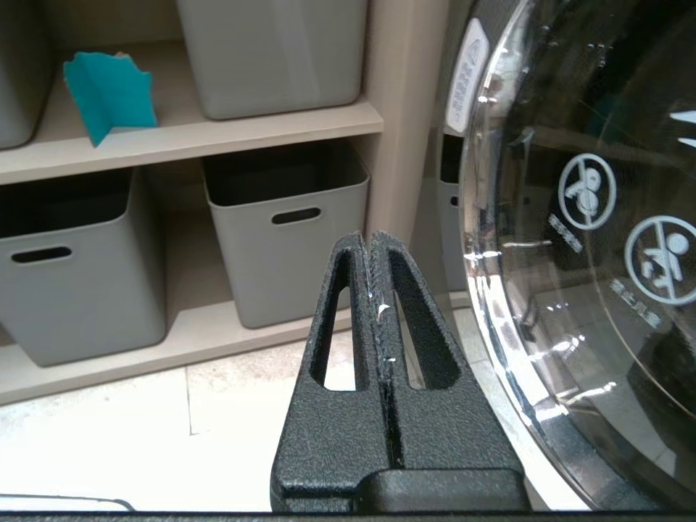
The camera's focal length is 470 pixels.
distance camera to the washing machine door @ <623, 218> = 31.0cm
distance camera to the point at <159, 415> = 78.6cm
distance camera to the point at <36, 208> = 84.6cm
